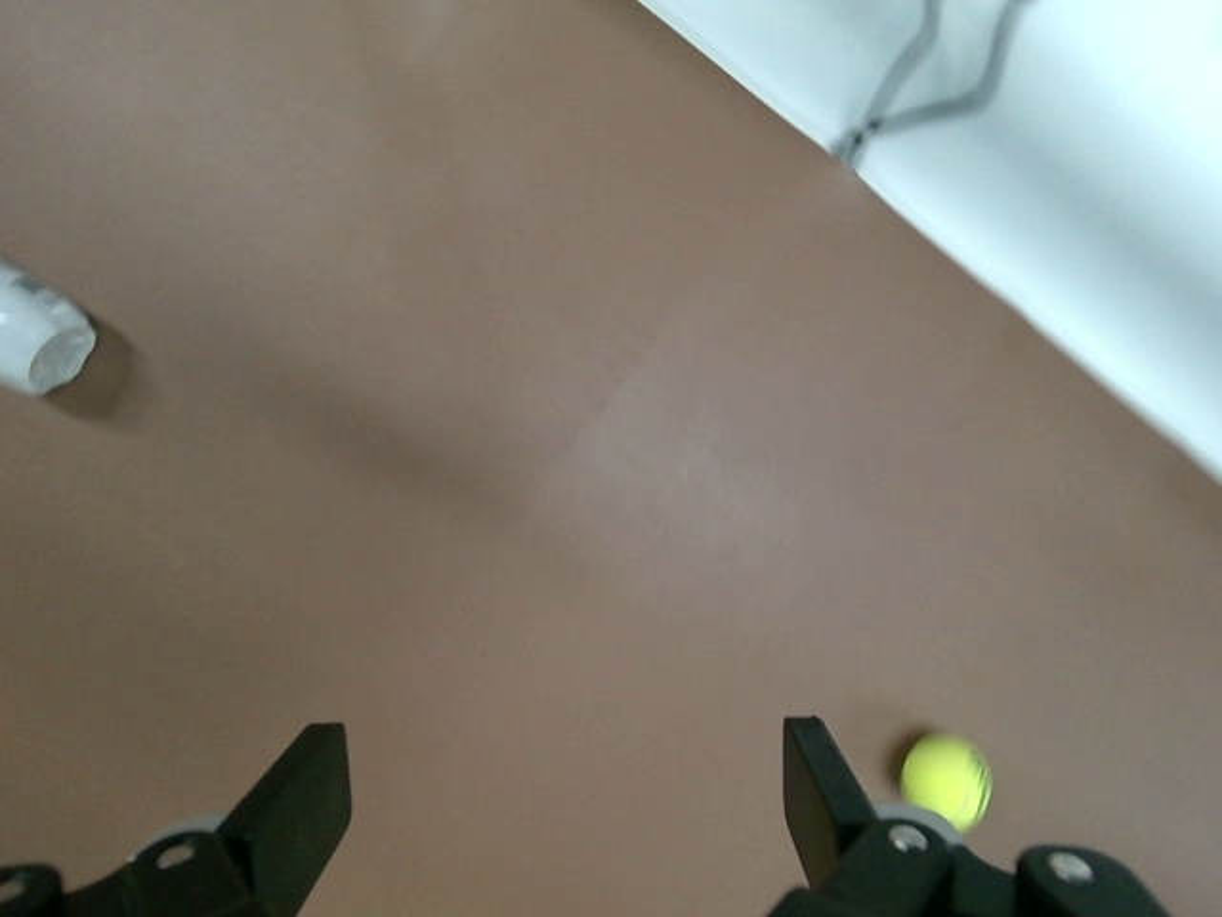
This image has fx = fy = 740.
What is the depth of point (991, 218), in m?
0.577
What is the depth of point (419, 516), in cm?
59.8
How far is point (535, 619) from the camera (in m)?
0.609
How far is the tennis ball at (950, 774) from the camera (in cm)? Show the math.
Real span ≈ 6.1 cm
Opposite edges: (930, 809), (969, 743)
Span in the image = √((969 − 930)² + (809 − 743)²) = 77 px
Distance = focal length × real span ÷ span in the image = 740 × 6.1 ÷ 77 = 58.6 cm
